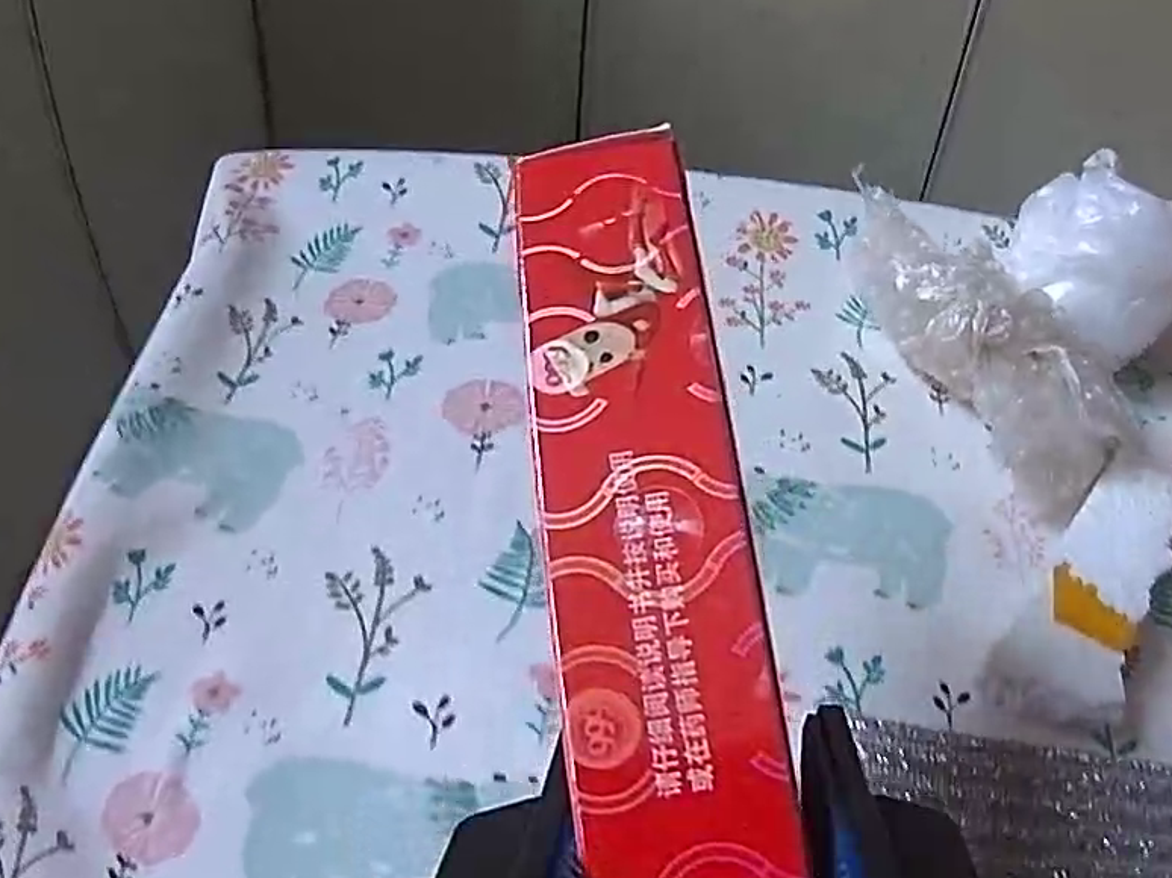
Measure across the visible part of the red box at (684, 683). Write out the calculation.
True size ≈ 2.4 cm
Opposite edges: (562, 704), (775, 668)
Size in the image = √((775 - 562)² + (704 - 668)²) = 216 px
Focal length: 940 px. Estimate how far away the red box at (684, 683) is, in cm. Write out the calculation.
Distance from the camera = focal length × true size / size in the image = 940 × 2.4 / 216 = 10.4 cm
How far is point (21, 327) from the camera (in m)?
0.583
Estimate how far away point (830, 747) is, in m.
0.107
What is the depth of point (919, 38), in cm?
86.7
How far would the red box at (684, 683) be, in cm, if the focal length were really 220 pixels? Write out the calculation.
Distance from the camera = focal length × true size / size in the image = 220 × 2.4 / 216 = 2.4 cm
